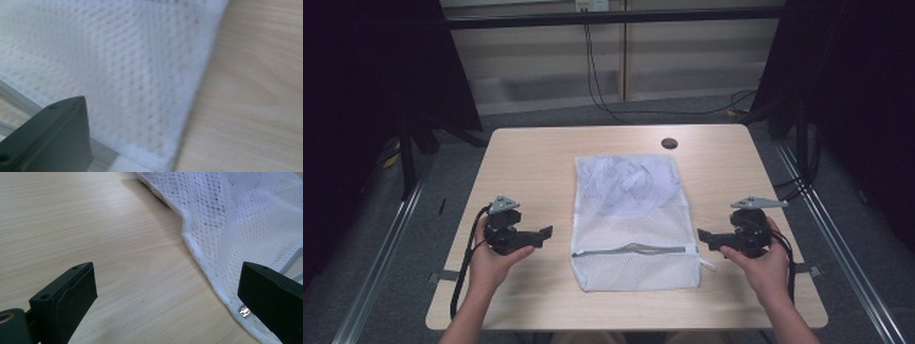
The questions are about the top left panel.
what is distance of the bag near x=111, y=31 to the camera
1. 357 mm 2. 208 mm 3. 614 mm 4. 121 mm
2
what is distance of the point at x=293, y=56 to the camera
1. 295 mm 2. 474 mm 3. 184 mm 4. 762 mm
3
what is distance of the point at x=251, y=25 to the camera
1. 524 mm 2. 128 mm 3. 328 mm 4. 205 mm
4
